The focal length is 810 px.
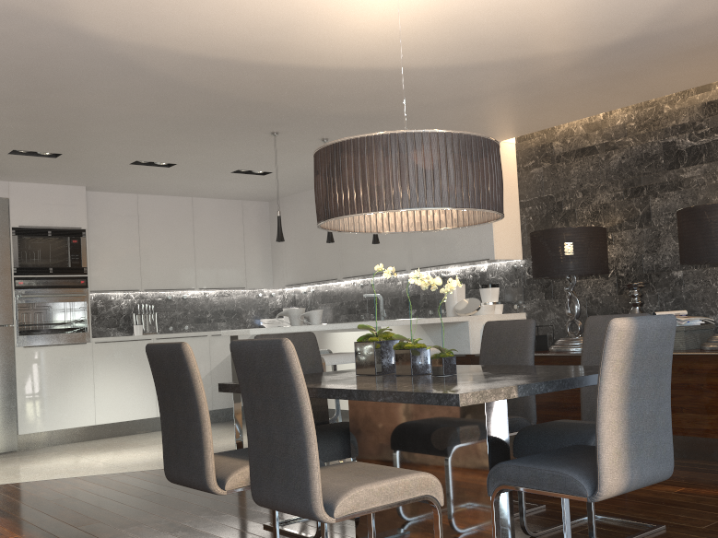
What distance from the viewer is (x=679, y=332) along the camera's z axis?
17.2 feet

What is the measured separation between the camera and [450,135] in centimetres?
313

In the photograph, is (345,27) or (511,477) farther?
(345,27)

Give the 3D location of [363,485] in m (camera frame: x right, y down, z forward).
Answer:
(0.01, 0.68, 2.54)

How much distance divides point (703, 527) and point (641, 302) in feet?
8.13

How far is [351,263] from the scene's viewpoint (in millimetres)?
8491

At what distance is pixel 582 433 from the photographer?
10.8ft

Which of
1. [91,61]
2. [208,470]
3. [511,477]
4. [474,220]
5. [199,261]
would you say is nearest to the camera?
[511,477]

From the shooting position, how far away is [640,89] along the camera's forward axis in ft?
18.0

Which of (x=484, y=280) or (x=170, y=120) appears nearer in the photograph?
(x=170, y=120)

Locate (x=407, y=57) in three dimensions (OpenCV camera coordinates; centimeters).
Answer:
(29, -121, 468)

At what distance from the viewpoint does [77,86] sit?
16.6 ft

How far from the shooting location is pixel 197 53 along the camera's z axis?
4.53m

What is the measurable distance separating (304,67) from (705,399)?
125 inches

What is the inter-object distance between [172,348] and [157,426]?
5.84m

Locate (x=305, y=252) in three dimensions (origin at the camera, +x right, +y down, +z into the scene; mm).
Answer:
(-589, -179, 9198)

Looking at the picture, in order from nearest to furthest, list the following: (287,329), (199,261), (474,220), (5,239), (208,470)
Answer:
(208,470), (474,220), (287,329), (5,239), (199,261)

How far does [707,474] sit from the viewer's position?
14.7 ft

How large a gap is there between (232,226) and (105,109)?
401 cm

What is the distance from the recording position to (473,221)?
142 inches

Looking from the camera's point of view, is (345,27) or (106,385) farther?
(106,385)

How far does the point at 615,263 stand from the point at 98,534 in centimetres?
413

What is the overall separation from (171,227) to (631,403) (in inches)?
286
